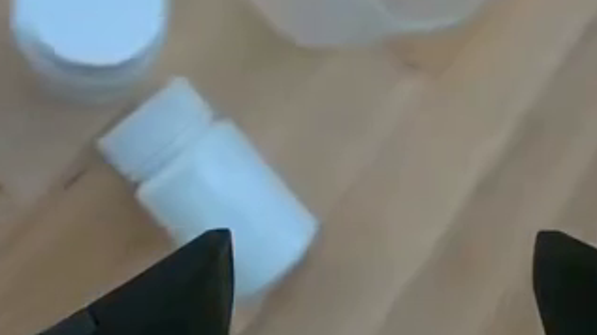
### Let me know the length of the white cap near 168,123. Report lengths in m. Digits only.
0.038

### 0.03 meters of clearance, enough for the white cap near 168,123? (Y/N)
Y

### Report the point-to-point distance between the white cap near 168,123 and the bottle near 209,189. Report lengths in m. Digits only.
0.024

